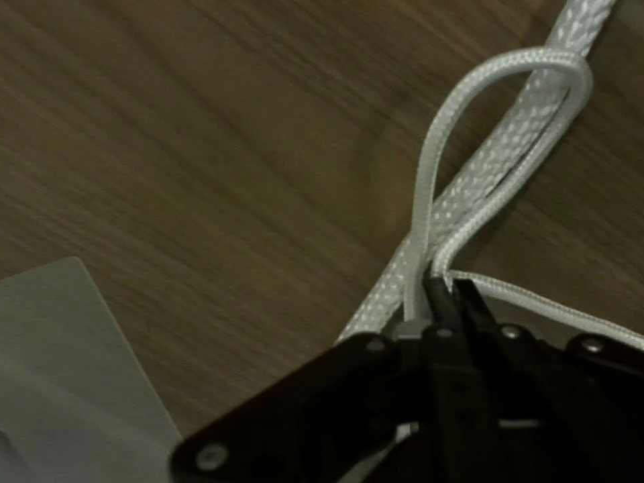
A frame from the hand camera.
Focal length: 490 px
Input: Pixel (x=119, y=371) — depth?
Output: 243 millimetres.
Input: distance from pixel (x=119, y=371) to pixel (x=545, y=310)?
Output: 195 millimetres.
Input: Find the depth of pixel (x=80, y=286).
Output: 229 millimetres.
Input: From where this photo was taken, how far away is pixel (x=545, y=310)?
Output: 187 millimetres.
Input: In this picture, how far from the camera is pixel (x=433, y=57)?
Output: 166 millimetres.
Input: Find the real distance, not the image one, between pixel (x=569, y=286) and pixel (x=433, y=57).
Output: 101 millimetres.
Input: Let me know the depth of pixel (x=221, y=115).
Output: 188 millimetres.
